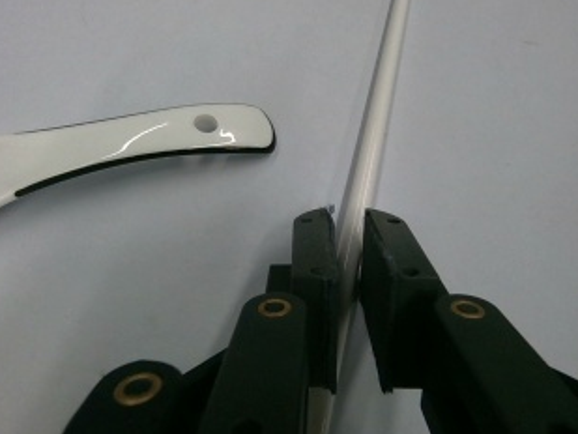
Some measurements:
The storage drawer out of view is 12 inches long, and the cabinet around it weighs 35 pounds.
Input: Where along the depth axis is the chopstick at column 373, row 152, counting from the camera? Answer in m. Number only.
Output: 0.128
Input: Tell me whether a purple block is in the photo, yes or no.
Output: No, there's no purple block.
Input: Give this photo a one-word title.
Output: Gripper
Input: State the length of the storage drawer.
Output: The storage drawer is 12 inches long.
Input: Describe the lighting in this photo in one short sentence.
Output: The lighting is dim and fairly even, with soft shadows and a few bright glints.
